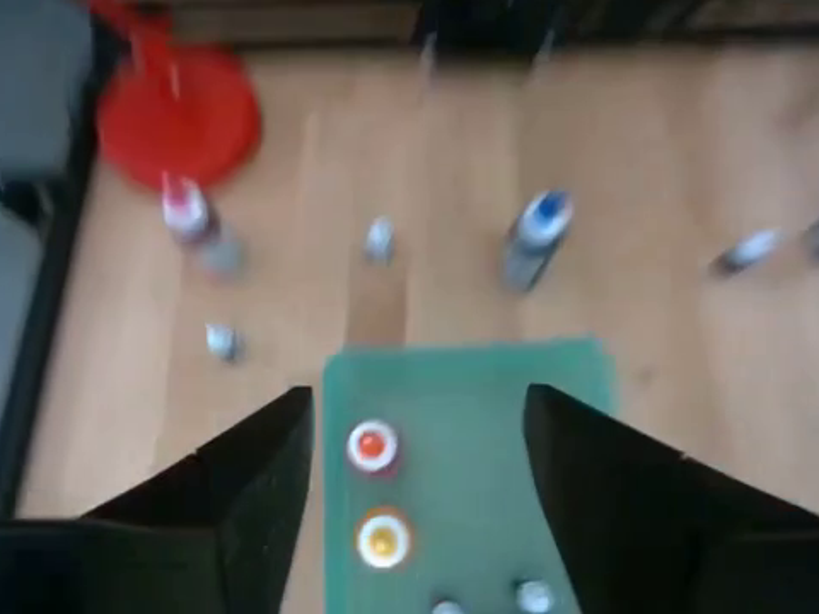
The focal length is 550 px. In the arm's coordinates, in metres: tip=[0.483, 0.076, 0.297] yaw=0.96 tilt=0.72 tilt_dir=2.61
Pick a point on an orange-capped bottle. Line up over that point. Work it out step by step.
Orange-capped bottle: at (371, 447)
Where the gripper would land: (423, 494)
Error right in the image ≈ -0.034 m
Error up in the image ≈ 0.030 m
Image right, in the arm's axes = (cos(yaw), sin(yaw)) = (cos(0.96), sin(0.96)) = (0.574, 0.819)
Image up, in the arm's axes = (-sin(yaw), cos(yaw)) = (-0.819, 0.574)
Move = error right · image right + error up · image up = -0.034 · (0.574, 0.819) + 0.030 · (-0.819, 0.574) = (-0.044, -0.011) m
Target = tip + move = (0.483, 0.076) + (-0.044, -0.011) = (0.439, 0.065) m
Length of the move = √((-0.044)² + (-0.011)²) = 0.045 m
Already lined up (within 0.02 m)? 0.045 ≥ 0.02, so no
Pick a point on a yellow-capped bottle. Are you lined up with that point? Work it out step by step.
Yellow-capped bottle: at (383, 541)
Where the gripper would land: (423, 494)
Error right in the image ≈ -0.028 m
Error up in the image ≈ -0.030 m
Image right, in the arm's axes = (cos(yaw), sin(yaw)) = (cos(0.96), sin(0.96)) = (0.574, 0.819)
Image up, in the arm's axes = (-sin(yaw), cos(yaw)) = (-0.819, 0.574)
Move = error right · image right + error up · image up = -0.028 · (0.574, 0.819) + (-0.030) · (-0.819, 0.574) = (0.008, -0.040) m
Target = tip + move = (0.483, 0.076) + (0.008, -0.040) = (0.491, 0.036) m
Length of the move = √(0.008² + (-0.040)²) = 0.041 m
Lined up (within 0.02 m)? 0.041 ≥ 0.02, so no
